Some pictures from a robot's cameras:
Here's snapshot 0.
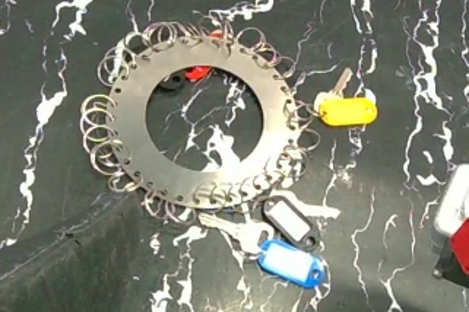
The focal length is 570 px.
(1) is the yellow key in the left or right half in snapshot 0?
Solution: Right
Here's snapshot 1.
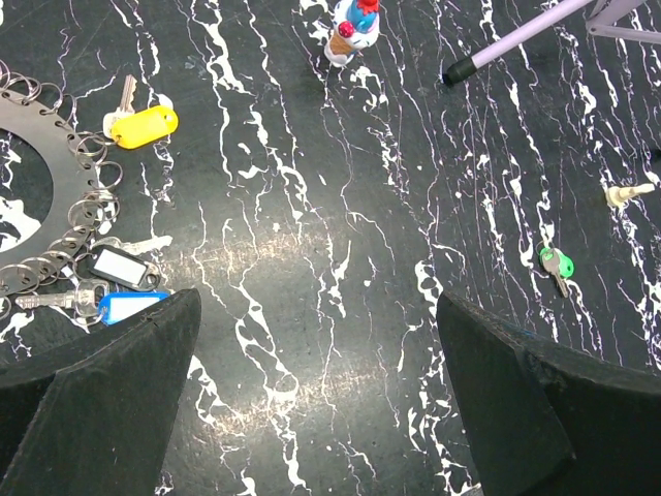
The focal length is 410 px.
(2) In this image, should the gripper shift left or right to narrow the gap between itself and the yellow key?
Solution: Left
